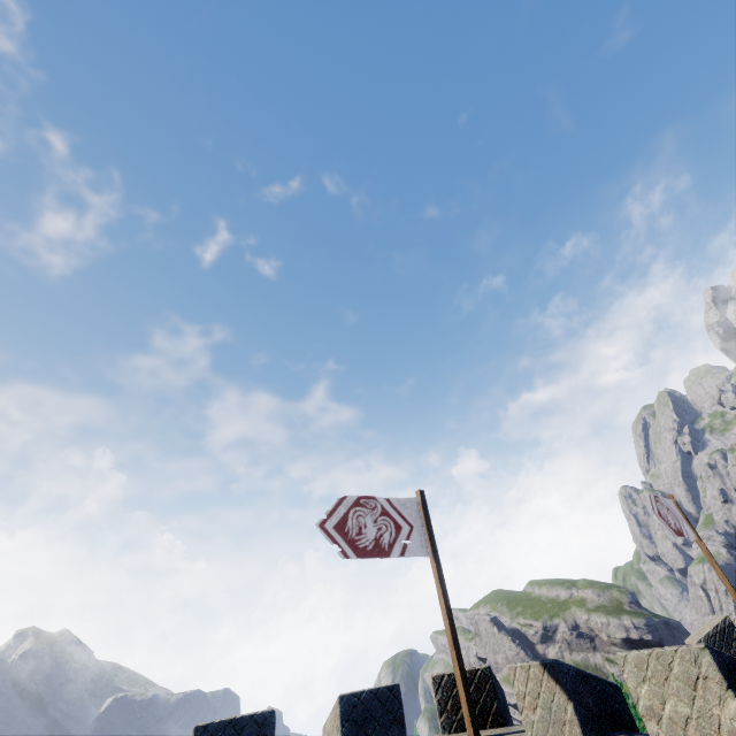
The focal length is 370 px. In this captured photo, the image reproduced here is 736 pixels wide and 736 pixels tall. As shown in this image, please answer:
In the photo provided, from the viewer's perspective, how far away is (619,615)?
249ft

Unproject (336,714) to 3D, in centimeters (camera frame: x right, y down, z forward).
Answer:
(-61, 667, 708)

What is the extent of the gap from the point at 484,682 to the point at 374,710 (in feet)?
8.10

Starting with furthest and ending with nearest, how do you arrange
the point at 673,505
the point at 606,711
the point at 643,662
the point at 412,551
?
the point at 673,505
the point at 412,551
the point at 606,711
the point at 643,662

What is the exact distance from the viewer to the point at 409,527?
9086mm

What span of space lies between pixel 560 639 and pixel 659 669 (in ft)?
325

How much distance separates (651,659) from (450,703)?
484cm

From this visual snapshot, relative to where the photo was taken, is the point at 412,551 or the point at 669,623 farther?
the point at 669,623

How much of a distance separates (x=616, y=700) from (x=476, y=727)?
2583 millimetres

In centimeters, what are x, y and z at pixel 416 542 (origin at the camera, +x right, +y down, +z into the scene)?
(118, 422, 892)

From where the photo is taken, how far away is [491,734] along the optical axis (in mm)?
7047

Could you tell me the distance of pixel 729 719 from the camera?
422 centimetres

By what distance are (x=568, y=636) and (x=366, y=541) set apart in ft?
322

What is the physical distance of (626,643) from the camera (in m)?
73.4

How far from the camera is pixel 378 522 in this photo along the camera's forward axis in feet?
28.9

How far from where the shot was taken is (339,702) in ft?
23.3

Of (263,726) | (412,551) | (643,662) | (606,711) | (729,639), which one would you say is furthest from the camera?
(729,639)

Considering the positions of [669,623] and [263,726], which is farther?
[669,623]

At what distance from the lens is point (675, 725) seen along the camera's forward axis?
183 inches

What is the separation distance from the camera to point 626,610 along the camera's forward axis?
7744 cm

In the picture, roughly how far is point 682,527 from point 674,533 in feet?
4.06

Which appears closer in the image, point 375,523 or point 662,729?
point 662,729

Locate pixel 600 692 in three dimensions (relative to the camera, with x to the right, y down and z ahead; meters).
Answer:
(3.90, 5.44, 6.16)
